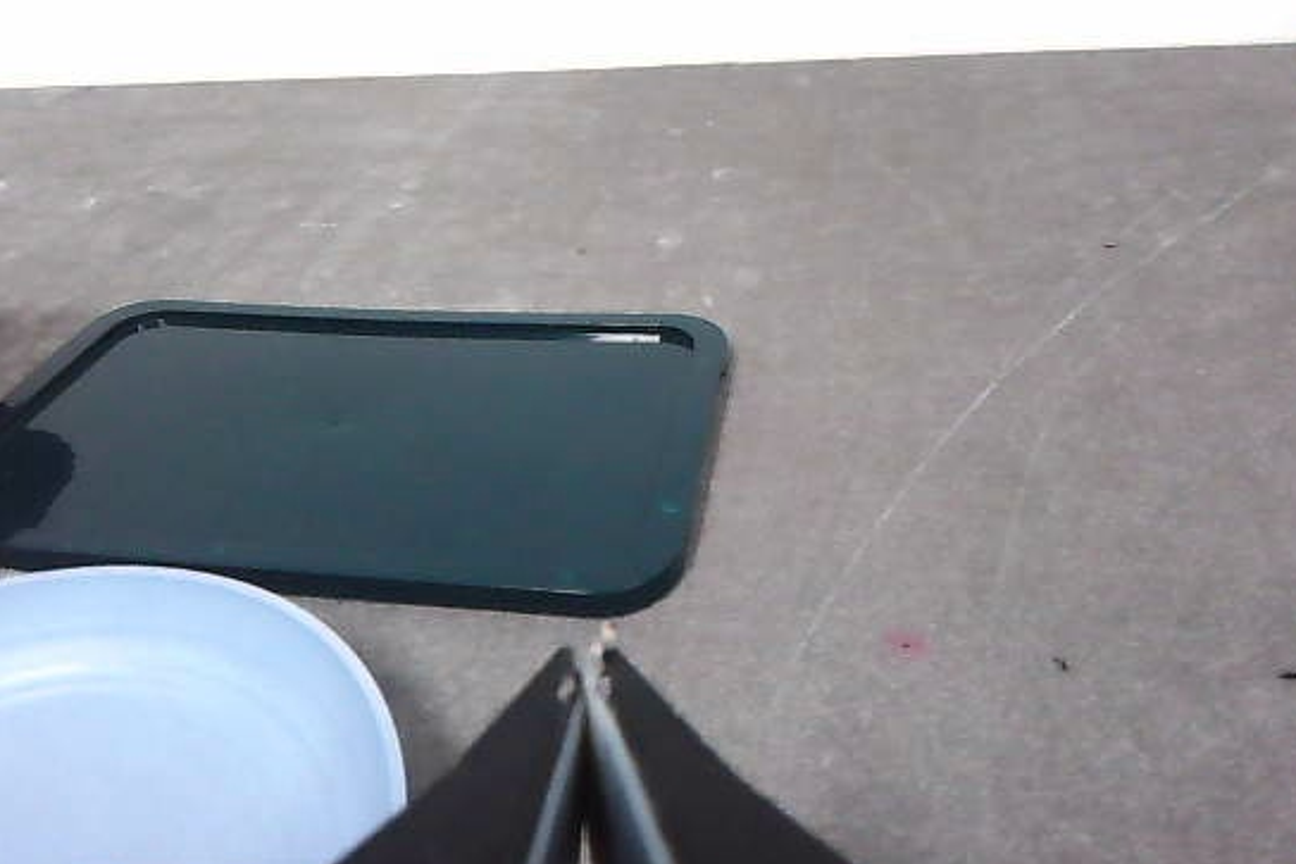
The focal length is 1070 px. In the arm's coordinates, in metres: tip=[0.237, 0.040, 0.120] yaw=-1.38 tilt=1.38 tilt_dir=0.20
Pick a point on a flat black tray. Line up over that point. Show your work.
Flat black tray: at (341, 448)
Going straight down, the gripper lands: below the image
Offset right in the image ~ -0.087 m
Offset up in the image ~ 0.225 m
Image right, in the arm's axes = (cos(yaw), sin(yaw)) = (cos(-1.38), sin(-1.38)) = (0.190, -0.982)
Image up, in the arm's axes = (-sin(yaw), cos(yaw)) = (0.982, 0.190)
Move = offset right * image right + offset up * image up = -0.087 * (0.190, -0.982) + 0.225 * (0.982, 0.190) = (0.204, 0.128) m
Target = tip + move = (0.237, 0.040) + (0.204, 0.128) = (0.441, 0.168) m
Distance to move = sqrt(0.204**2 + 0.128**2) = 0.241 m
Lined up before the move (within 0.02 m)? 0.241 >= 0.02, so no
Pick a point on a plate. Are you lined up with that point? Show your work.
Plate: at (91, 710)
Going straight down, the gripper lands: below the image
Offset right in the image ~ -0.136 m
Offset up in the image ~ 0.120 m
Image right, in the arm's axes = (cos(yaw), sin(yaw)) = (cos(-1.38), sin(-1.38)) = (0.190, -0.982)
Image up, in the arm's axes = (-sin(yaw), cos(yaw)) = (0.982, 0.190)
Move = offset right * image right + offset up * image up = -0.136 * (0.190, -0.982) + 0.120 * (0.982, 0.190) = (0.092, 0.156) m
Target = tip + move = (0.237, 0.040) + (0.092, 0.156) = (0.329, 0.196) m
Distance to move = sqrt(0.092**2 + 0.156**2) = 0.181 m
Lined up (within 0.02 m)? 0.181 >= 0.02, so no
